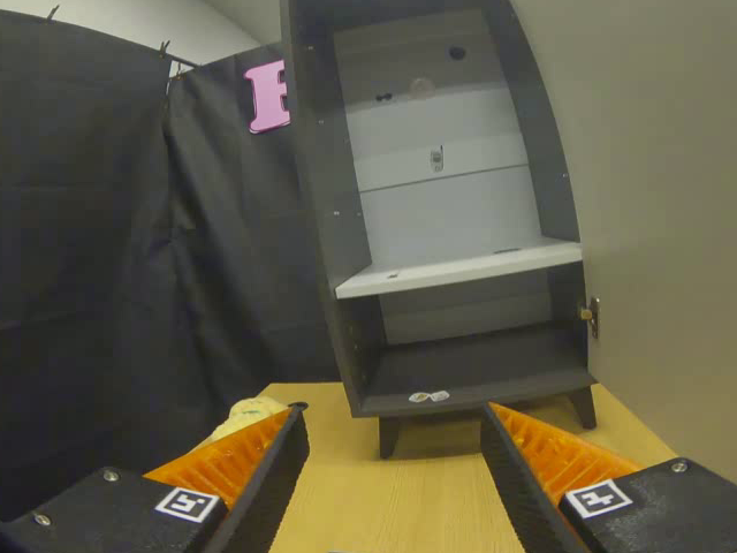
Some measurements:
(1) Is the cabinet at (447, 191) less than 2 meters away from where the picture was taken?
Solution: Yes
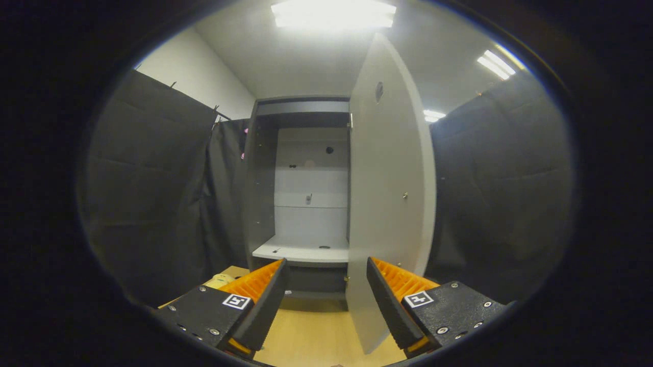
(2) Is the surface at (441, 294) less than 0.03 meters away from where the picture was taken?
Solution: No
